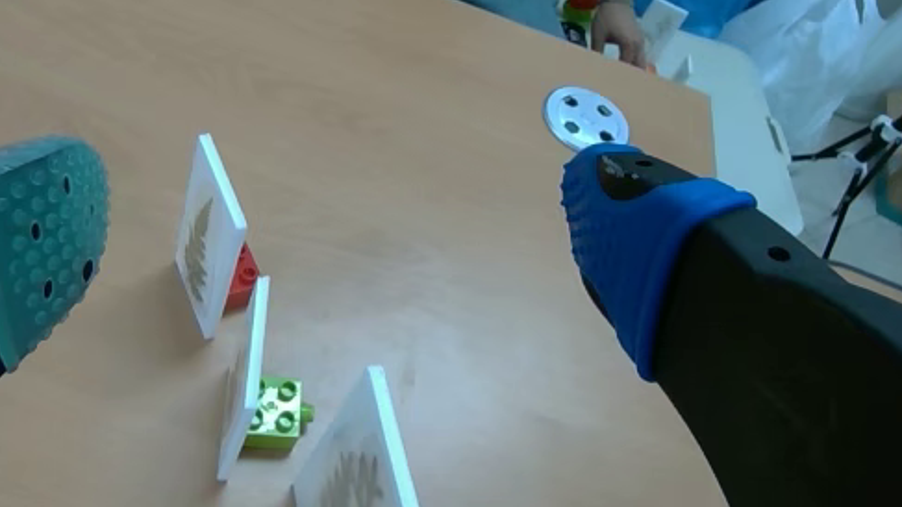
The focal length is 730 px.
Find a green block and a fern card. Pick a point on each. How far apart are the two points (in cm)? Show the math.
Green block: at (284, 415), depth ≈ 38.0 cm
Fern card: at (213, 228), depth ≈ 36.3 cm
Offset in the image plane ≈ 10.5 cm
Depth offset = 38.0 - 36.3 = 1.7 cm
Distance = sqrt(offset in the image plane^2 + depth offset^2) = sqrt(10.5^2 + 1.7^2) = 10.6 cm
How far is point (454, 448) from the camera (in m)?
0.412
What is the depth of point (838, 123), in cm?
228.6
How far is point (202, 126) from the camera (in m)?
0.510
